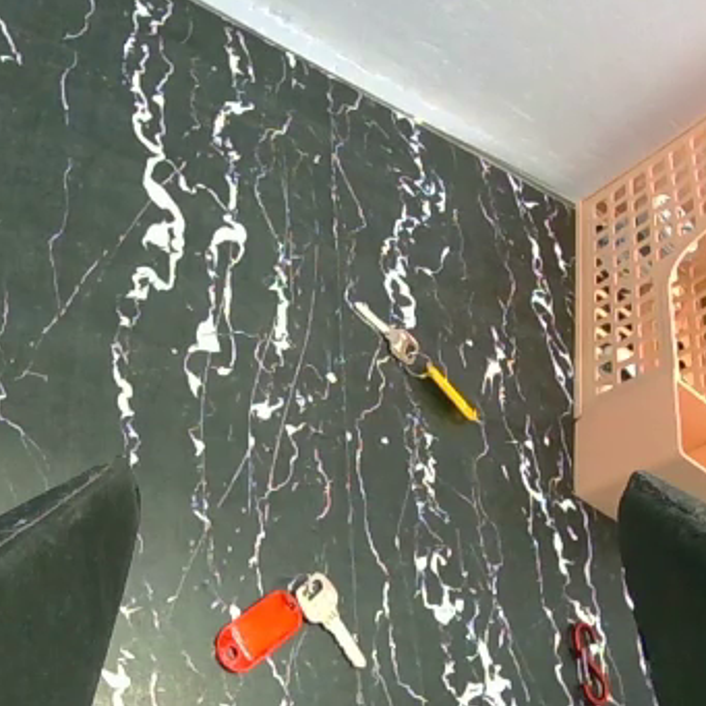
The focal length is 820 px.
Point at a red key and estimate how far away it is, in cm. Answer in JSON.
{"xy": [270, 622], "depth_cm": 38.2}
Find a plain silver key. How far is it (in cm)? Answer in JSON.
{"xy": [317, 593], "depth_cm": 40.7}
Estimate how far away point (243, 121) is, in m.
0.518
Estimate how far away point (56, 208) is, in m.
0.402
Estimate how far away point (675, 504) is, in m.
0.120
